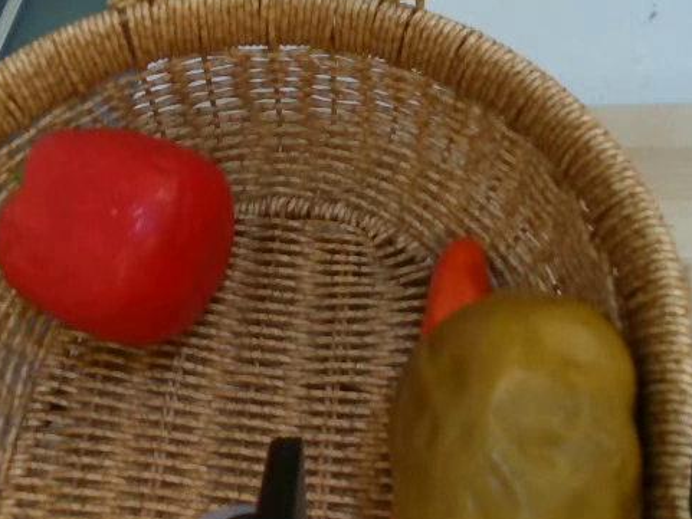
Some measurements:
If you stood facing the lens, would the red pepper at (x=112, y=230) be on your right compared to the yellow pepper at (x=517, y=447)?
Yes
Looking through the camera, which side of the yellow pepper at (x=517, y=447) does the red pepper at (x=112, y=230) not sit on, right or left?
Right
